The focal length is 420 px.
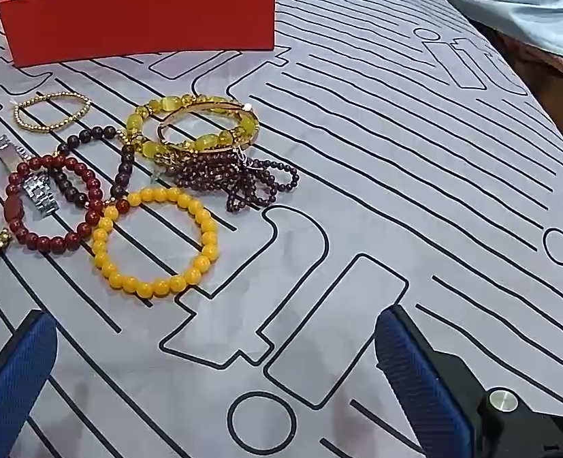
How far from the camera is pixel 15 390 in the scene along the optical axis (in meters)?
0.079

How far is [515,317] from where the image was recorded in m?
0.180

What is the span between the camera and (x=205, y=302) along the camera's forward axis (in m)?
0.178

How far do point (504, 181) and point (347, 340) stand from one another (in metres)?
0.150

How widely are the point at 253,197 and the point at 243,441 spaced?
11.9 cm

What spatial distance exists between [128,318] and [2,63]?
0.298m

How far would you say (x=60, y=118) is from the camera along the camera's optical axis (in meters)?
0.251

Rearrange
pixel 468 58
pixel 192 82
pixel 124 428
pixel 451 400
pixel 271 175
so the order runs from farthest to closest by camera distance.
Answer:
pixel 468 58
pixel 192 82
pixel 271 175
pixel 124 428
pixel 451 400

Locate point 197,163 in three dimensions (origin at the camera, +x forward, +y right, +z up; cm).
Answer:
(21.9, -4.4, 3.5)

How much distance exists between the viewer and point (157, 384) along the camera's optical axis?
15.3 cm

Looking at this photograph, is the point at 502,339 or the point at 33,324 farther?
the point at 502,339

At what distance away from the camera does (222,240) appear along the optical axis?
0.200 m

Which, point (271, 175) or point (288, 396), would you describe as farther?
point (271, 175)

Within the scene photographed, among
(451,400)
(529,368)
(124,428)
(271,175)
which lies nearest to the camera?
(451,400)

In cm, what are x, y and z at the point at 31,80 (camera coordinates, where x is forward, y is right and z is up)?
(28.0, -19.8, 11.9)

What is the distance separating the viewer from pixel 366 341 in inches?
6.72

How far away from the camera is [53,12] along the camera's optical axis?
0.260 m

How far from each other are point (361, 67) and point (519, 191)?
5.89 inches

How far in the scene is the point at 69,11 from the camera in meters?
0.262

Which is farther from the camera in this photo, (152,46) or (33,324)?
(152,46)

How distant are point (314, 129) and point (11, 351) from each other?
213 millimetres

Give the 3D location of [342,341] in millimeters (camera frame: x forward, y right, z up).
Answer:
(171, 26, -46)
